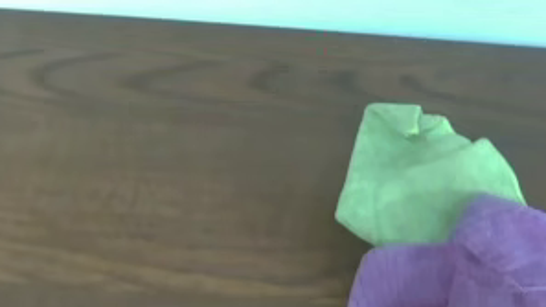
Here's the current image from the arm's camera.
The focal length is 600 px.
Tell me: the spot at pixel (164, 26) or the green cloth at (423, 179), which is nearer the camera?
green cloth at (423, 179)
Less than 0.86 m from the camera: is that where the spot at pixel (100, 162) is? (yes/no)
Yes
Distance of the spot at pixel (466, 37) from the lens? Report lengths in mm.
747
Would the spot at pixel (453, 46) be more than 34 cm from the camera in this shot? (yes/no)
Yes
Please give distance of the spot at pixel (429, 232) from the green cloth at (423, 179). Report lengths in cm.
5.2
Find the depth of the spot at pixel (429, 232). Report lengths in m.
0.543
